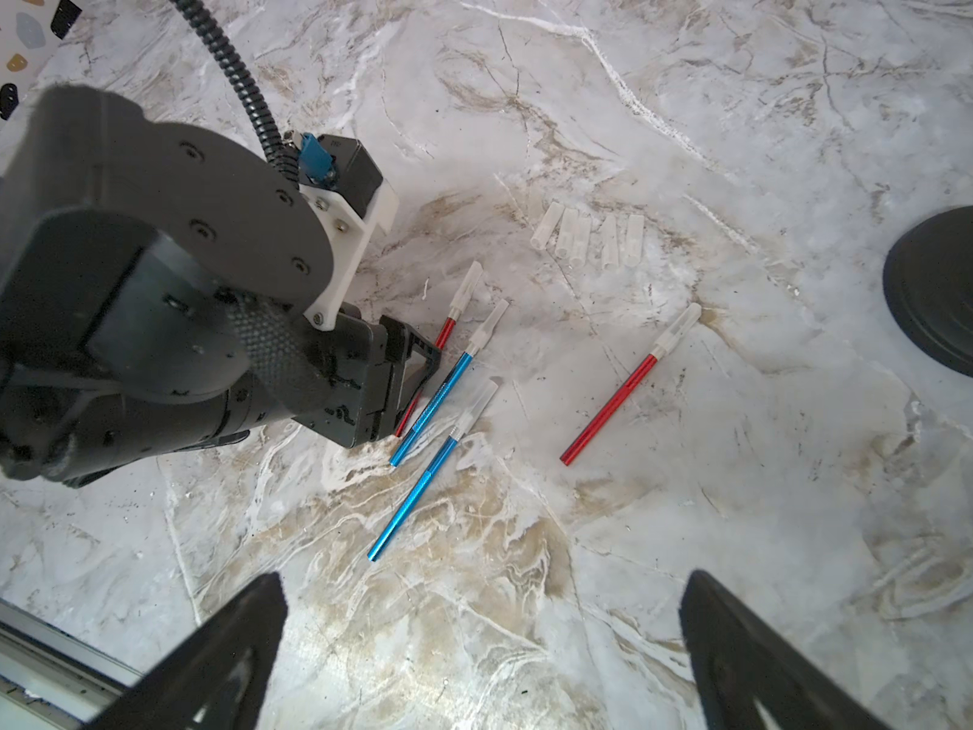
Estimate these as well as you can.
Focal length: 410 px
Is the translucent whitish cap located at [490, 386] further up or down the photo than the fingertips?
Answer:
Up
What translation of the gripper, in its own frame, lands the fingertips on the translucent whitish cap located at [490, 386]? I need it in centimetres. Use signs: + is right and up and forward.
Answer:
+0.2, -6.3, +20.3
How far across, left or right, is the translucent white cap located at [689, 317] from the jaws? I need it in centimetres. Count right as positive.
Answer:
+14.3
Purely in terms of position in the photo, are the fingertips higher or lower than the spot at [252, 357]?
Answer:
Lower
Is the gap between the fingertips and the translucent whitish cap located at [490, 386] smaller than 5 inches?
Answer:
No
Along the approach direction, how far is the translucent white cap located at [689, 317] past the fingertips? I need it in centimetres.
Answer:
21.0
